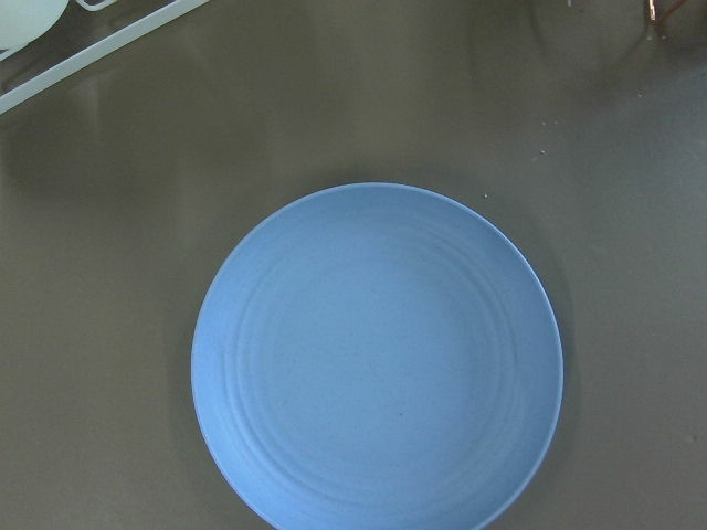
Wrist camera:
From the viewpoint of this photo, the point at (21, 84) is 348 mm away.
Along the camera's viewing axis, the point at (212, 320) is 320 mm out.
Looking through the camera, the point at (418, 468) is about 328 mm away.
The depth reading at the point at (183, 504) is 335 mm.
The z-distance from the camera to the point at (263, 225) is 315 mm.
